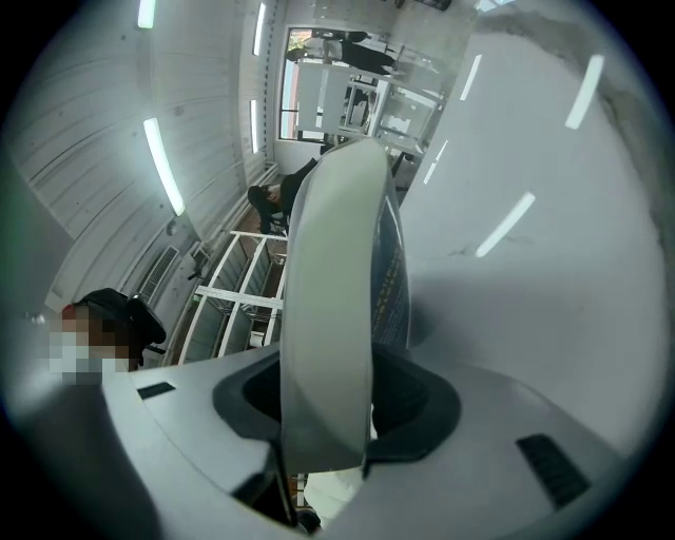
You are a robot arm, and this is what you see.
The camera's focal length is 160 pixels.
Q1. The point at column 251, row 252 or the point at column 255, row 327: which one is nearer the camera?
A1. The point at column 255, row 327 is in front.

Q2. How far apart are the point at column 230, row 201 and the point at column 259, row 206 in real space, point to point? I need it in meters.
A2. Roughly 2.53 metres in a straight line.

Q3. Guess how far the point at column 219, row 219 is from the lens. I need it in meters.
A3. Depth: 2.35 metres.

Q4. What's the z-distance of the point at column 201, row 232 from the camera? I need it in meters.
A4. Its depth is about 1.90 metres.

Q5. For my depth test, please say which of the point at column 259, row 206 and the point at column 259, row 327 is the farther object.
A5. My answer is the point at column 259, row 327.

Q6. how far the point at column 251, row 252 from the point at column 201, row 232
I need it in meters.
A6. Estimated: 0.82 metres.

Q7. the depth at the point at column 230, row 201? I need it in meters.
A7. Close to 2.57 metres.

